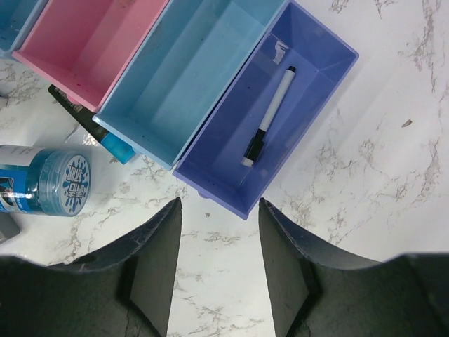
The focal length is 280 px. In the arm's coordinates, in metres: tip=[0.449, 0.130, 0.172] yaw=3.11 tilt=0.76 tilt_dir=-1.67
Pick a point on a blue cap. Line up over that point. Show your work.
Blue cap: at (119, 149)
Spot straight below the gripper: (212, 174)
Error right in the image ~ -0.096 m
Error up in the image ~ 0.028 m
Image right, in the arm's axes = (cos(yaw), sin(yaw)) = (cos(3.11), sin(3.11)) = (-1.000, 0.032)
Image up, in the arm's axes = (-sin(yaw), cos(yaw)) = (-0.032, -1.000)
Move = error right * image right + error up * image up = -0.096 * (-1.000, 0.032) + 0.028 * (-0.032, -1.000) = (0.095, -0.031) m
Target = tip + move = (0.449, 0.130) + (0.095, -0.031) = (0.544, 0.099) m
Distance to move = sqrt(0.095**2 + (-0.031)**2) = 0.100 m
Lined up already (within 0.02 m)? 0.100 >= 0.02, so no
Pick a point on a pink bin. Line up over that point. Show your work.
Pink bin: at (81, 43)
Spot straight below the gripper: (212, 174)
Error right in the image ~ -0.127 m
Error up in the image ~ 0.131 m
Image right, in the arm's axes = (cos(yaw), sin(yaw)) = (cos(3.11), sin(3.11)) = (-1.000, 0.032)
Image up, in the arm's axes = (-sin(yaw), cos(yaw)) = (-0.032, -1.000)
Move = error right * image right + error up * image up = -0.127 * (-1.000, 0.032) + 0.131 * (-0.032, -1.000) = (0.123, -0.135) m
Target = tip + move = (0.449, 0.130) + (0.123, -0.135) = (0.572, -0.005) m
Distance to move = sqrt(0.123**2 + (-0.135)**2) = 0.183 m
Lined up already (within 0.02 m)? 0.183 >= 0.02, so no
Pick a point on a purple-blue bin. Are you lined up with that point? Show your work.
Purple-blue bin: at (297, 41)
Spot straight below the gripper: (212, 174)
Error right in the image ~ 0.082 m
Error up in the image ~ 0.130 m
Image right, in the arm's axes = (cos(yaw), sin(yaw)) = (cos(3.11), sin(3.11)) = (-1.000, 0.032)
Image up, in the arm's axes = (-sin(yaw), cos(yaw)) = (-0.032, -1.000)
Move = error right * image right + error up * image up = 0.082 * (-1.000, 0.032) + 0.130 * (-0.032, -1.000) = (-0.086, -0.127) m
Target = tip + move = (0.449, 0.130) + (-0.086, -0.127) = (0.363, 0.003) m
Distance to move = sqrt((-0.086)**2 + (-0.127)**2) = 0.153 m
Lined up (within 0.02 m)? 0.153 >= 0.02, so no
